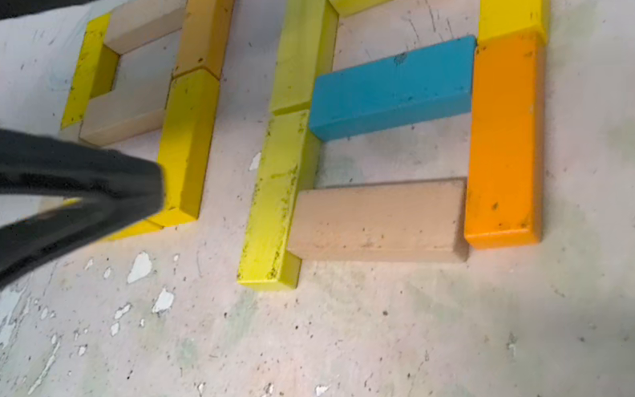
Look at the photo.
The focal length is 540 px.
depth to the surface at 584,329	19 cm
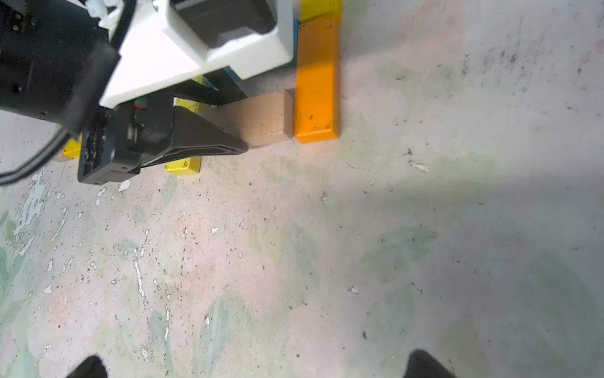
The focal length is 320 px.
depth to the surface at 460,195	20 cm
